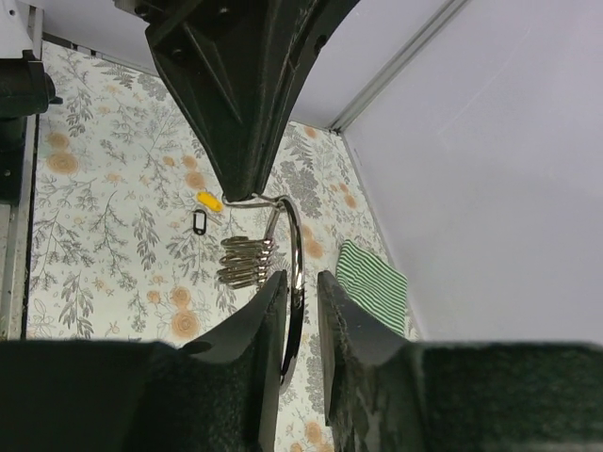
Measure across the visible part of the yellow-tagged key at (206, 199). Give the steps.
Actual span ≈ 4.8 cm
Edge pixels: (197, 193), (221, 208)
Apparent span = √((221 − 197)² + (208 − 193)²) = 28 px
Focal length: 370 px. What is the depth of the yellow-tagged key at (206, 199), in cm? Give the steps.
Distance from the camera = focal length × actual span ÷ apparent span = 370 × 4.8 ÷ 28 = 63.4 cm
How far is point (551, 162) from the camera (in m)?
0.663
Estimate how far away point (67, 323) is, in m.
0.431
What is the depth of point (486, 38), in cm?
76.8
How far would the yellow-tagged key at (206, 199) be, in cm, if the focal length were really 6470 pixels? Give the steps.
Distance from the camera = focal length × actual span ÷ apparent span = 6470 × 4.8 ÷ 28 = 1109.1 cm
